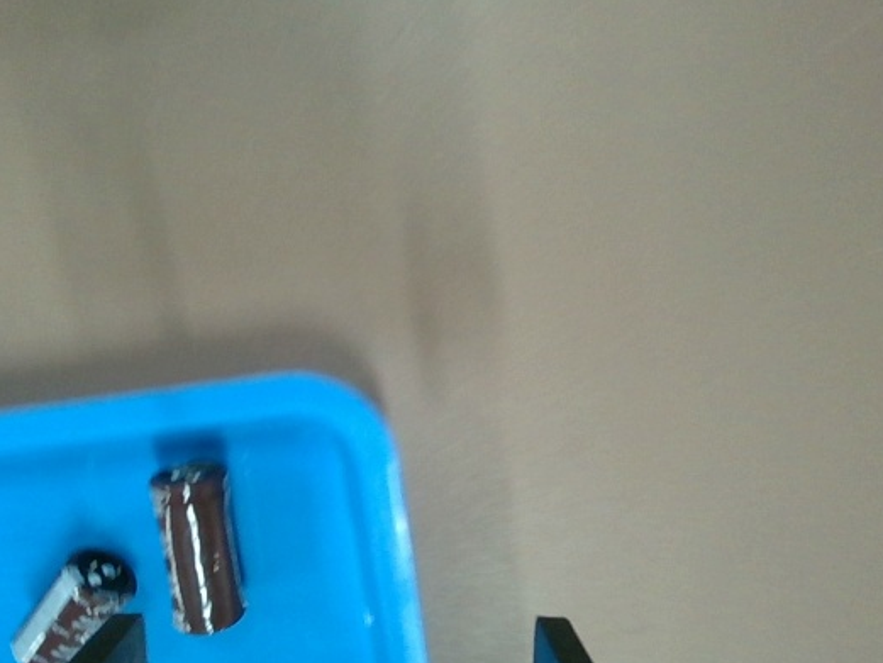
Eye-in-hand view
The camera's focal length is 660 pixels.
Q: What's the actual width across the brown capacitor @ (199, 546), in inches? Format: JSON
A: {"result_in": 1.0}
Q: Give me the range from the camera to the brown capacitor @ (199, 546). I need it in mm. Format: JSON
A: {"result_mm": 243}
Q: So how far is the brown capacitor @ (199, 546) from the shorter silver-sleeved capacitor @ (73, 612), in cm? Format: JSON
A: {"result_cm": 6.8}
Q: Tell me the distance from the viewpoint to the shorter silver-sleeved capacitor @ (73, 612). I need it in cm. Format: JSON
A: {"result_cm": 26.4}
